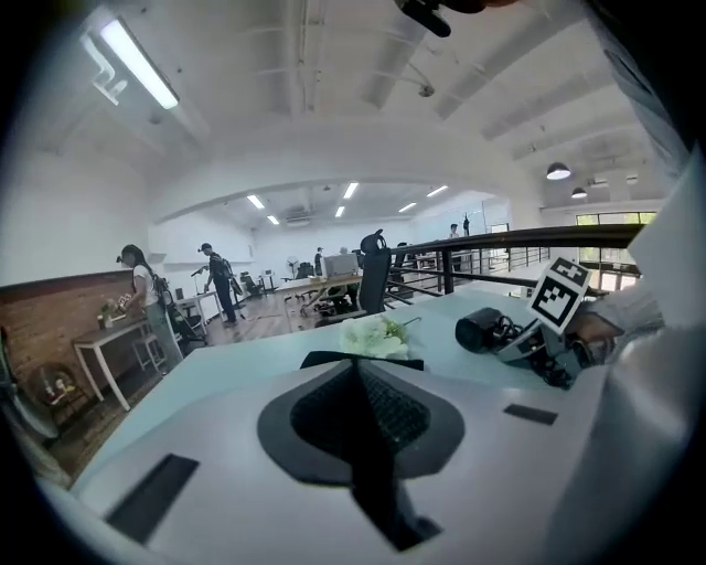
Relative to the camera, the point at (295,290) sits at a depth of 174.0cm.
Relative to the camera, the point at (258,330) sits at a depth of 255.8cm.
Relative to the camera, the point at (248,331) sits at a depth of 254.9cm.
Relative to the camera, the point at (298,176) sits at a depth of 199.3cm.
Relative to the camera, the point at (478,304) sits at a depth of 52.7cm.
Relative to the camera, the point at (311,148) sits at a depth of 197.6cm.
